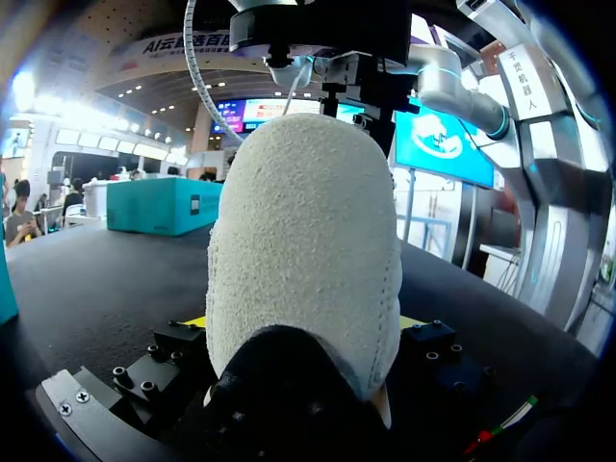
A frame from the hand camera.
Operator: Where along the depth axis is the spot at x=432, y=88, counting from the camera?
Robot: 0.309 metres
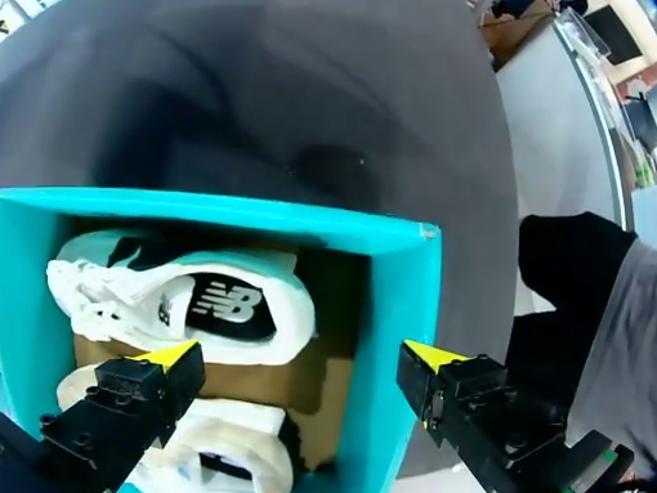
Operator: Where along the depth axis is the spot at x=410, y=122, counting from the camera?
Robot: 0.308 metres
